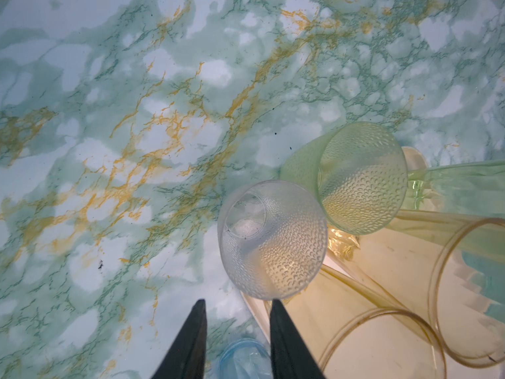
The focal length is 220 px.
To center the dimpled pale green tumbler located at <350, 167> on the gripper's axis, what sideways and vertical motion is required?
(a) right: 8.6 centimetres; up: 2.5 centimetres (b) left: 8.6 centimetres; up: 2.5 centimetres (c) left: 8.6 centimetres; down: 2.5 centimetres (d) right: 8.6 centimetres; down: 2.5 centimetres
Answer:
(a)
Depth reading at the dimpled pale green tumbler located at <350, 167>?
(a) 11.6 centimetres (b) 8.2 centimetres (c) 16.6 centimetres (d) 5.7 centimetres
Answer:
(c)
